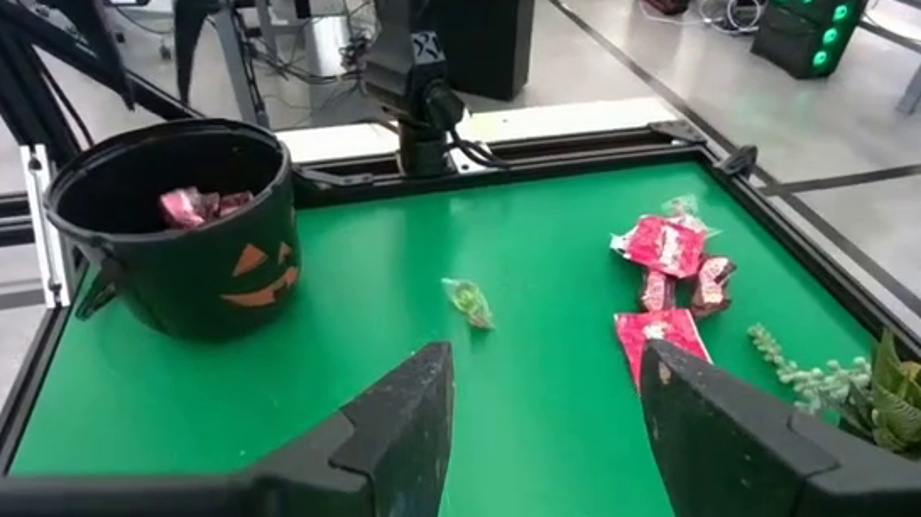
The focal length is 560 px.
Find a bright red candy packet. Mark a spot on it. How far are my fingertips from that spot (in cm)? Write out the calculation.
Where the fingertips would meet: pixel (545, 374), depth: about 10.9 cm
Bright red candy packet: pixel (661, 245), depth: about 54.3 cm
Forward = object depth - fingertip depth = 54.3 - 10.9 = 43.4 cm
Right of the fingertips: about 15.6 cm
Down from the fingertips: about -5.2 cm
Straight-line distance = sqrt(forward^2 + right^2 + down^2) = sqrt(43.4^2 + 15.6^2 + (-5.2)^2) = 46.4 cm
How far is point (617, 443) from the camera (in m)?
0.421
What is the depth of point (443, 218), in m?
0.626
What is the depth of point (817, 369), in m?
0.452
